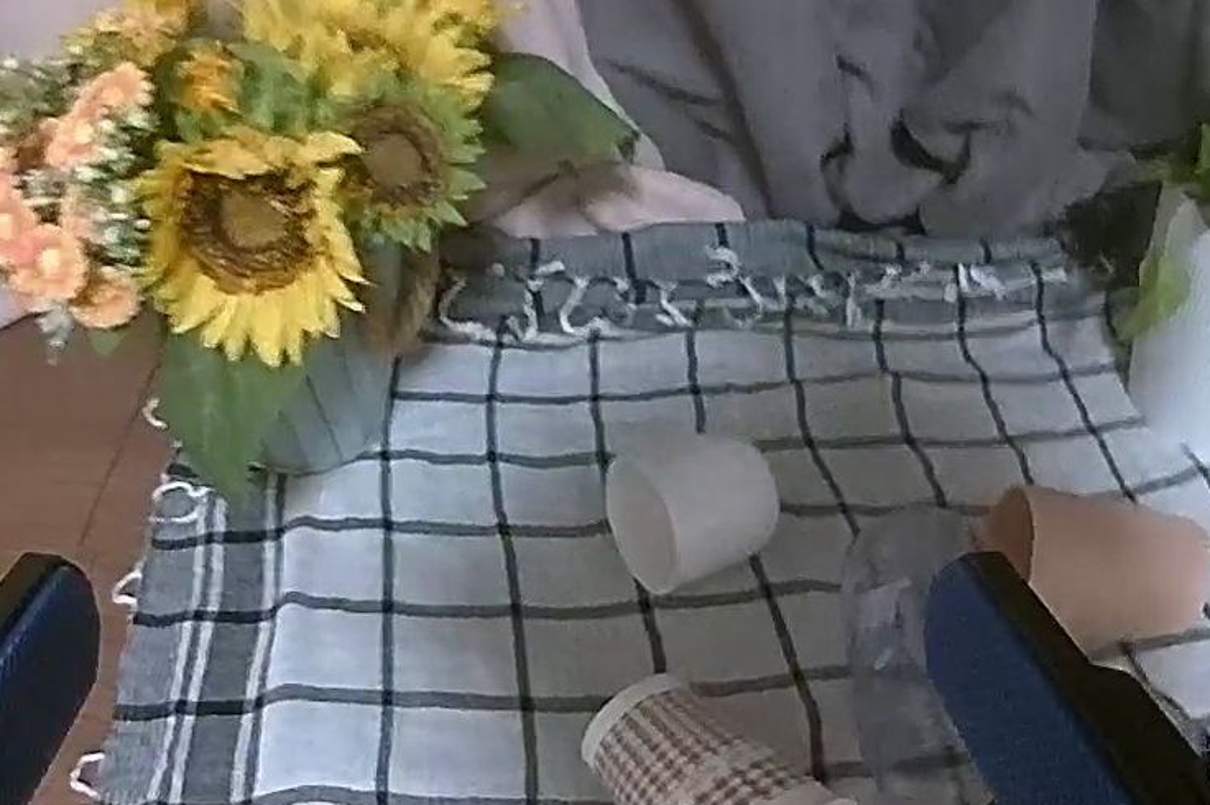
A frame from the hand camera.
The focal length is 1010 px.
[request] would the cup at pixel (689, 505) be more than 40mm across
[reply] Yes.
